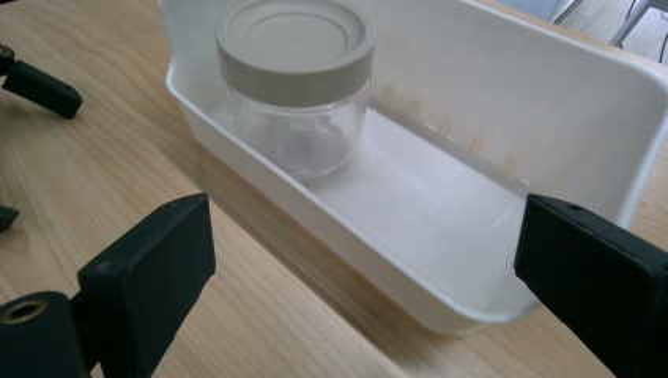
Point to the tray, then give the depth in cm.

(553, 103), 19.1 cm

